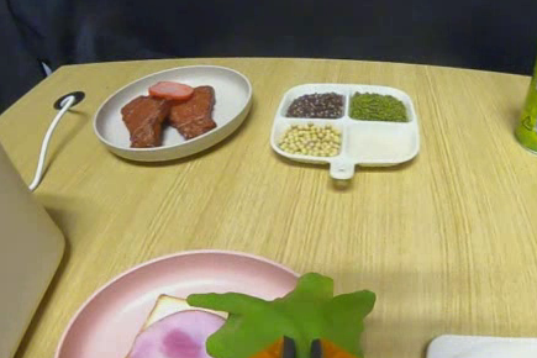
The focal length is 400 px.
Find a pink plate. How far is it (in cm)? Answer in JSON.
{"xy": [187, 273], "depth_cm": 26.9}
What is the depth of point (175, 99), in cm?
46.4
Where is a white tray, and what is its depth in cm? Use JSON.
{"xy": [378, 141], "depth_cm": 40.2}
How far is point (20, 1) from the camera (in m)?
0.691
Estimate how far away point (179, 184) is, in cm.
37.6
